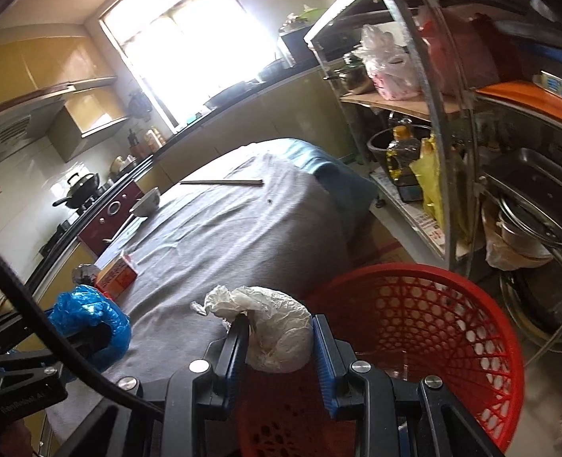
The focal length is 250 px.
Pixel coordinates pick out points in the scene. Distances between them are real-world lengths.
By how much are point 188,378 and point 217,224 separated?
0.298 metres

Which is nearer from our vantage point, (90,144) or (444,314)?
(444,314)

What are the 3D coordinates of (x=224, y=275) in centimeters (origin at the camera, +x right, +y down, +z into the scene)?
(-5.6, 4.5, 23.4)

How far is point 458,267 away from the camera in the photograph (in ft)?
1.782

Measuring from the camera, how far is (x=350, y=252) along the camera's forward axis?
1.421ft

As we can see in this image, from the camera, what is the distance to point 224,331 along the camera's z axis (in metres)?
0.177

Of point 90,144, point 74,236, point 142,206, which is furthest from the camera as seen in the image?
point 90,144

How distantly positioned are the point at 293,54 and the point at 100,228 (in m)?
1.559

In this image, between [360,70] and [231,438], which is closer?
[231,438]

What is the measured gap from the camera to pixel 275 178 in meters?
0.350

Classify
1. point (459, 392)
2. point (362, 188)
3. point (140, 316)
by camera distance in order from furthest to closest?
point (362, 188) → point (140, 316) → point (459, 392)

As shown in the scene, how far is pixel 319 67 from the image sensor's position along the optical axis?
129.4 cm

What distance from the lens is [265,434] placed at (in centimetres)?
15.6

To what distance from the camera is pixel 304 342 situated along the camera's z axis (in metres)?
0.101

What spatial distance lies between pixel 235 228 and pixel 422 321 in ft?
0.826

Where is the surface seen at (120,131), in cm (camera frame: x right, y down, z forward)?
(-153.0, -98.7, 186.8)

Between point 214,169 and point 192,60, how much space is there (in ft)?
5.909

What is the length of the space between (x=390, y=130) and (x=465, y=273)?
0.680 metres

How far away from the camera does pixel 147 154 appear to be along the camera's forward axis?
76.55 inches

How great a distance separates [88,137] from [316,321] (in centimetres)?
199.0

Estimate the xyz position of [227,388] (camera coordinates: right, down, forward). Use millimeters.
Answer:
(-17, 52, 66)

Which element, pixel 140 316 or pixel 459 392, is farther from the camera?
pixel 140 316

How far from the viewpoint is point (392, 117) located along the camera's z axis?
820 millimetres
